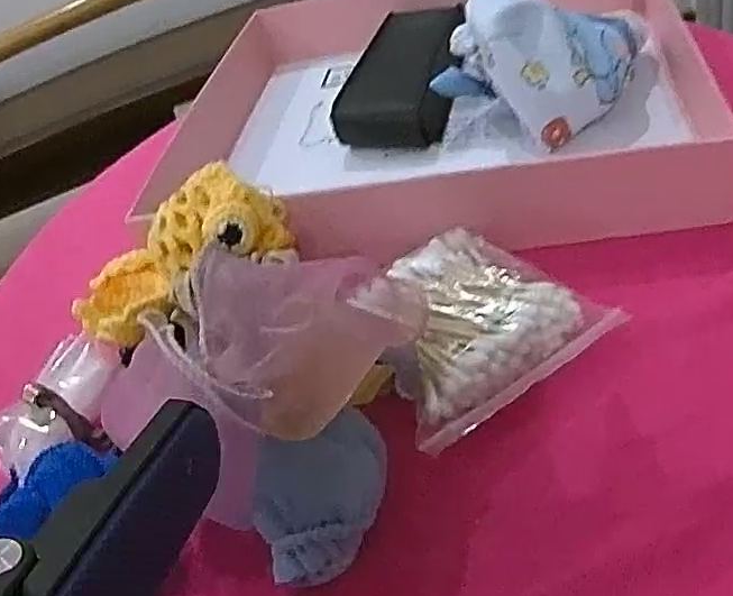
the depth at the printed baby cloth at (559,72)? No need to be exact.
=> About 32 centimeters
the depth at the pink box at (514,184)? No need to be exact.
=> About 28 centimeters
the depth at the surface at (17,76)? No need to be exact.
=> About 153 centimeters
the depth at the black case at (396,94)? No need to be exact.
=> About 37 centimeters
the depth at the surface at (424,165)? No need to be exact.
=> About 37 centimeters
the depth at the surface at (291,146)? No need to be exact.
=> About 42 centimeters
